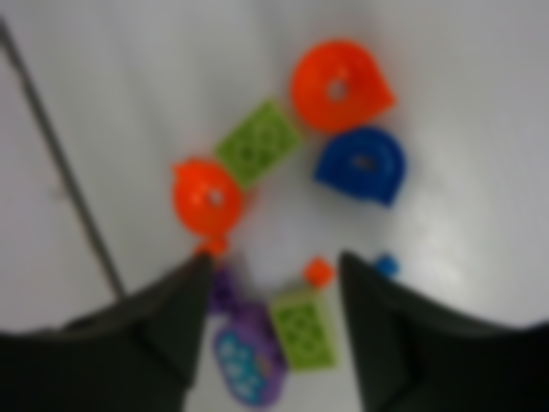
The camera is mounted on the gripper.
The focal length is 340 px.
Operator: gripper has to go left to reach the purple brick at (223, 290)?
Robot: yes
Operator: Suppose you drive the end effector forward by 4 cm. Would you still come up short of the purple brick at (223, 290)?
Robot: no
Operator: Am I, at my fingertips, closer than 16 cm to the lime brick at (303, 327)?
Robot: yes
